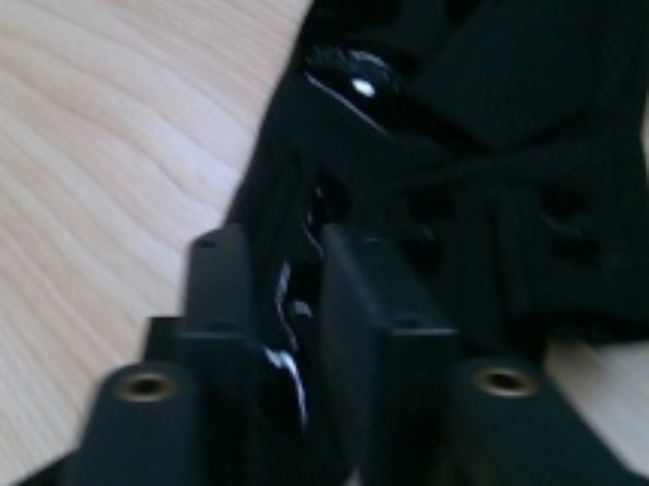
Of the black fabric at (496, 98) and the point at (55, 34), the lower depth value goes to the black fabric at (496, 98).
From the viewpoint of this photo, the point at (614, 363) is 15.8 centimeters away.
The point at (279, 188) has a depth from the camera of 16.5 centimeters.
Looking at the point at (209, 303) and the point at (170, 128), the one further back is the point at (170, 128).
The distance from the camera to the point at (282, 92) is 18.4 centimeters.
